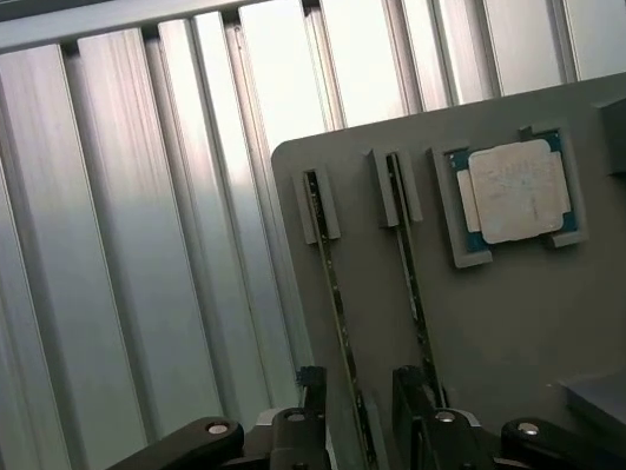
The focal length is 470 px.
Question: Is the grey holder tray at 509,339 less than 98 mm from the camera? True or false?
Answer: False

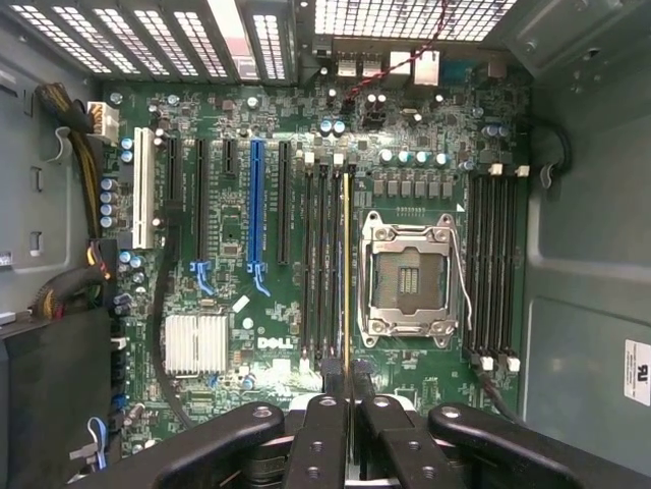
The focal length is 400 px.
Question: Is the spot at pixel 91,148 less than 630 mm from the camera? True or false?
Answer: True

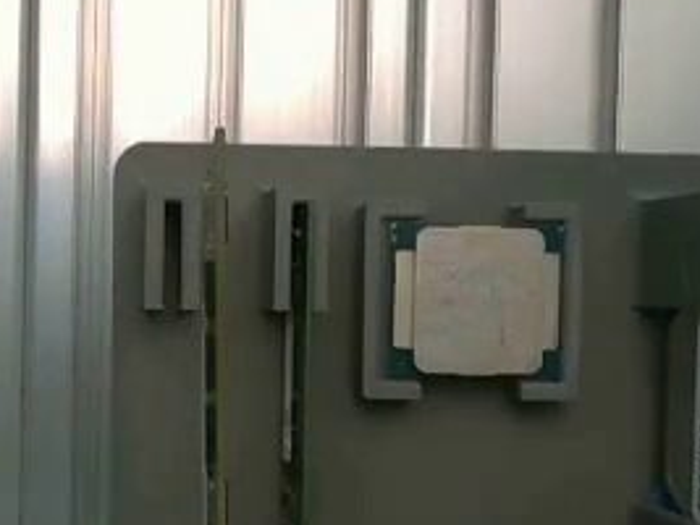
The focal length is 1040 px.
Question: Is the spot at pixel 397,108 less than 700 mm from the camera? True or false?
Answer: True

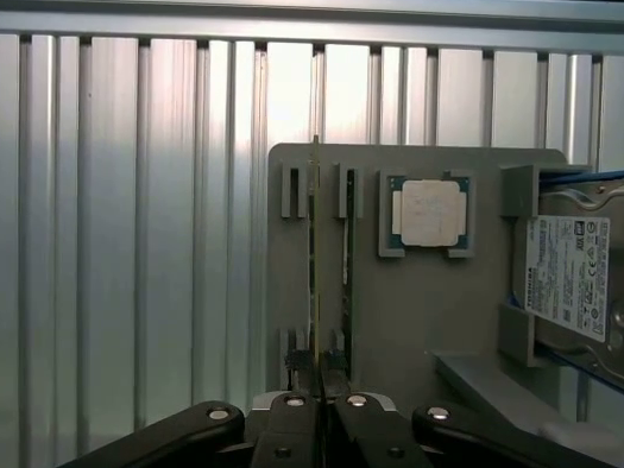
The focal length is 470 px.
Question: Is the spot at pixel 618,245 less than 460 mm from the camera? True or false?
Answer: True

